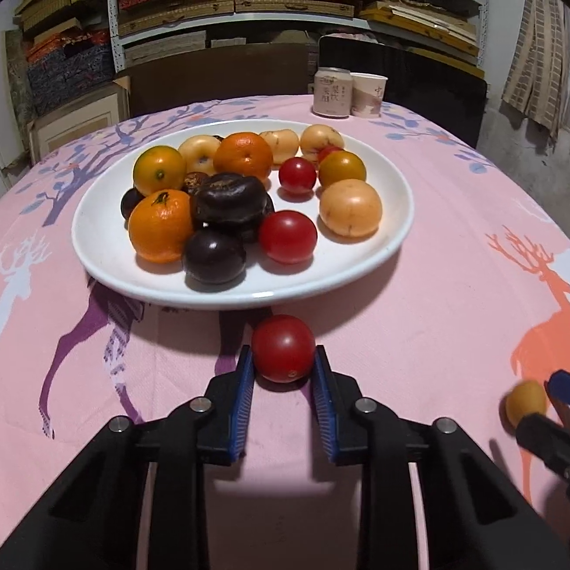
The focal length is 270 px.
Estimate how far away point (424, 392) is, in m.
0.115
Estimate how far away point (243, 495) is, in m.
0.087
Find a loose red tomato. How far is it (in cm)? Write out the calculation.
Pixel: (284, 349)
Opposite edges: (283, 314), (283, 383)
Apparent span = 383 − 314 = 69 px
Real span ≈ 3.0 cm
Depth = focal length × real span / apparent span = 270 × 3.0 / 69 = 11.7 cm
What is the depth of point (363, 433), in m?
0.069
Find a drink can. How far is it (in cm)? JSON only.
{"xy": [332, 93], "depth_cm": 34.8}
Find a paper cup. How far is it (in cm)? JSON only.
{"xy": [368, 94], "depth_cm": 35.9}
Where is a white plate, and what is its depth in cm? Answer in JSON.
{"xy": [391, 246], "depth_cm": 12.5}
